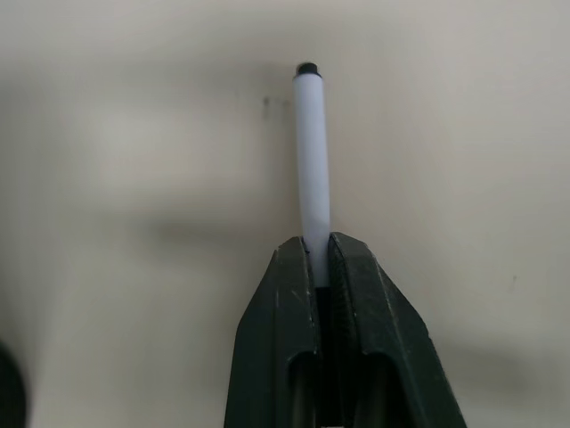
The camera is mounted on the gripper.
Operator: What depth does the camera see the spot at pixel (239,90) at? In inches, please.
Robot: 4.7 in
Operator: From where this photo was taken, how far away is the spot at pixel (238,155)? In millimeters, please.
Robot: 118 mm
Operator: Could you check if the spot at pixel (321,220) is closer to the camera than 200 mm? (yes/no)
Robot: yes
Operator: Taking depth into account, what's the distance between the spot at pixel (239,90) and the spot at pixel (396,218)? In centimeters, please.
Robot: 6.7 cm
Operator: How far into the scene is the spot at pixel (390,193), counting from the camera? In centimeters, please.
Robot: 11.1 cm
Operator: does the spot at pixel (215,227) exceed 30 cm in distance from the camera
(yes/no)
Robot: no
